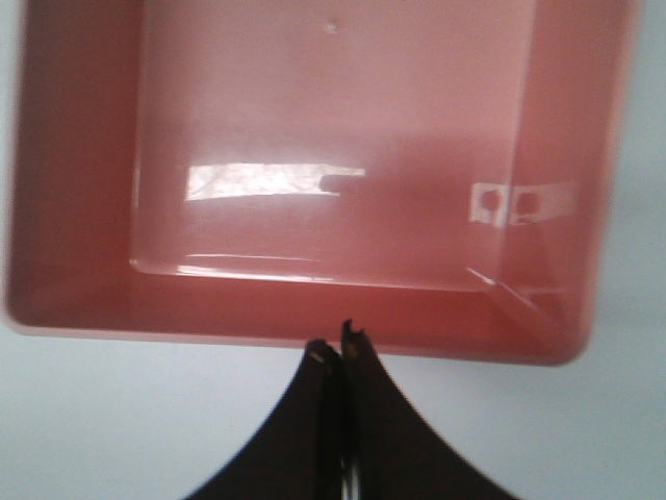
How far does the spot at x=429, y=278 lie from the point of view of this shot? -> 30.0 centimeters
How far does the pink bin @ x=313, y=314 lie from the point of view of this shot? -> 25.5 centimeters
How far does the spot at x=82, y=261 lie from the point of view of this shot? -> 25.4 centimeters
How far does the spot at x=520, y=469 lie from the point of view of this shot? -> 31.1 centimeters
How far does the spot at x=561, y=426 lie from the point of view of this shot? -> 30.9 centimeters
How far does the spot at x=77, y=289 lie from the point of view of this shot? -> 25.0 centimeters
